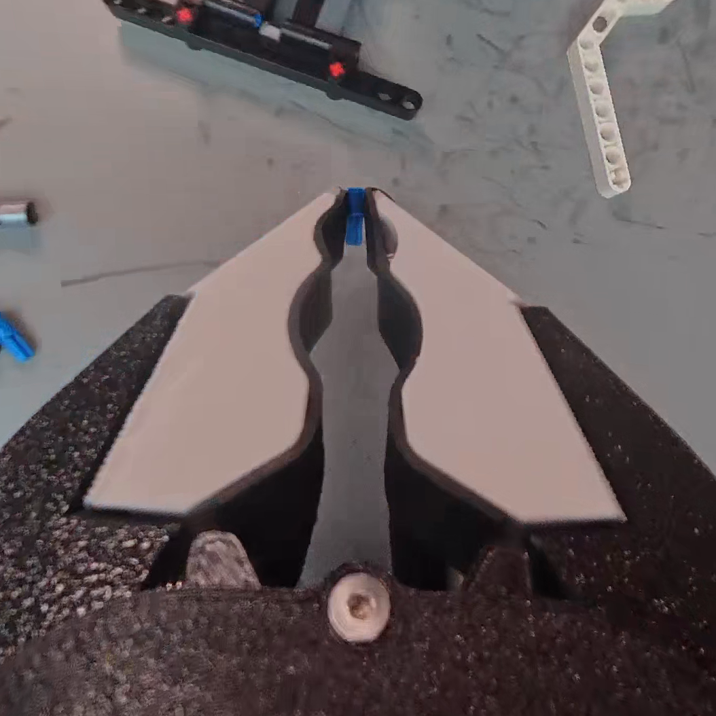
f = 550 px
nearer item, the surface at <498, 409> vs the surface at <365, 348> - the surface at <498, 409>
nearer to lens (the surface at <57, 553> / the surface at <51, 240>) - the surface at <57, 553>
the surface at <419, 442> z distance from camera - 76 mm
